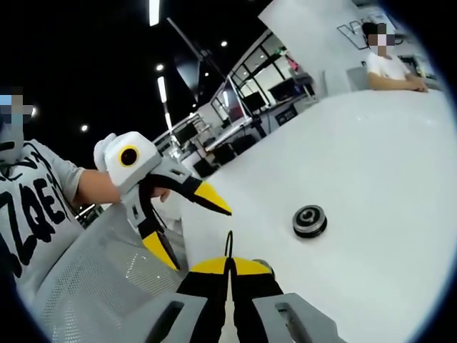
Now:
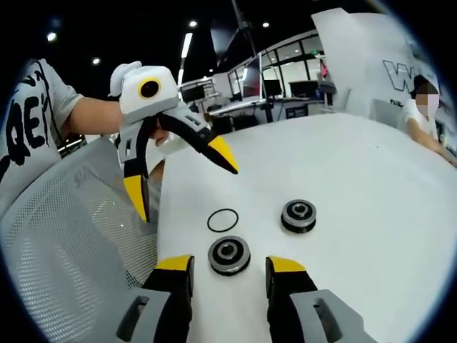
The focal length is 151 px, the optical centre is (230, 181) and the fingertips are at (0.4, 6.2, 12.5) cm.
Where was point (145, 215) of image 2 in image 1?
[174, 264]
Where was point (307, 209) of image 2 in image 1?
[314, 213]
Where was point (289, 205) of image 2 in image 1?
[297, 215]
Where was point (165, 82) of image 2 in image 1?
[140, 146]
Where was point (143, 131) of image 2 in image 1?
[142, 194]
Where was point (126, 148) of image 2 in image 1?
[133, 213]
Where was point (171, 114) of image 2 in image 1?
[157, 172]
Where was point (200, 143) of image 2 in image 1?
[189, 193]
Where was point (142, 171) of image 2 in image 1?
[156, 228]
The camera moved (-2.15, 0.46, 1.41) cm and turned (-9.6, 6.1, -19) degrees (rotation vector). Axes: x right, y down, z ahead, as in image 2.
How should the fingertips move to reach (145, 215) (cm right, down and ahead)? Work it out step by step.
Match in image 1: (174, 264)
Lens distortion: too large to triangulate
Depth ≈ 13.3 cm
Right of the camera ≈ -8.6 cm
Down from the camera ≈ 3.4 cm
Offset = (right, down, depth) − fingertips = (-8.6, 3.4, 13.3) − (0.4, 6.2, 12.5) = (-9.0, -2.8, 0.8) cm
Is that point where the fingertips would close? no
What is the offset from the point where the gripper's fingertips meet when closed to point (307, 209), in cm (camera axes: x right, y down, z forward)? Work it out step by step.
Match in image 1: (314, 213)
Lens distortion: large, but it mostly cancels out here
Without the rotation = (314, 213) rotated by (9.6, -6.1, 19) degrees = (282, 208)
Shift in x = 282 − 307 = -25 px
Pixels from centre = 282 − 230 = 52 px
Depth = (focal length × move right − pixels from centre × move ahead) / shift = (151 × (-2.15) − 52 × 1.41) / (-25) = (-324.65 − 73.32) / (-25) = -397.97 / (-25) = 15.9 cm
Right of the camera ≈ 9.0 cm
Down from the camera ≈ 3.3 cm
Offset = (right, down, depth) − fingertips = (9.0, 3.3, 15.9) − (0.4, 6.2, 12.5) = (8.6, -2.9, 3.4) cm
Is that point where the fingertips would close? no
